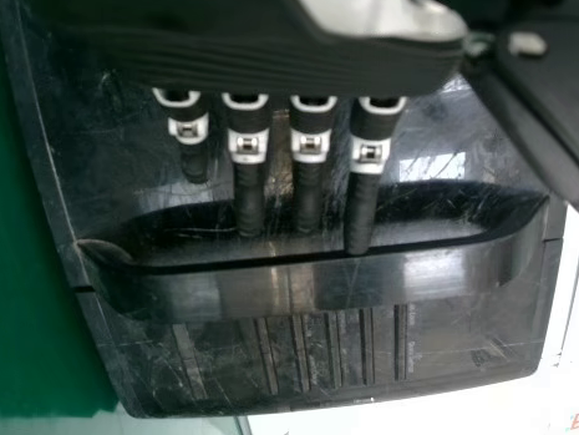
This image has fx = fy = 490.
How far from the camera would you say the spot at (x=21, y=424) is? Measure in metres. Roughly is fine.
Somewhere near 0.18 m.
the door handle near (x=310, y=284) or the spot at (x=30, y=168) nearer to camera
The door handle near (x=310, y=284) is the nearer one.
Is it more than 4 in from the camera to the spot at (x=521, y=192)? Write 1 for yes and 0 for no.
1
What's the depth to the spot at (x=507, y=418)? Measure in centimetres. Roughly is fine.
About 85 cm from the camera.
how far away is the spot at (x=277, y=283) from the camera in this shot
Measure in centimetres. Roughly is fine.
The camera is 18 cm from the spot at (x=277, y=283).
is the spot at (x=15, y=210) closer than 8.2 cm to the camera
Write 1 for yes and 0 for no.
0
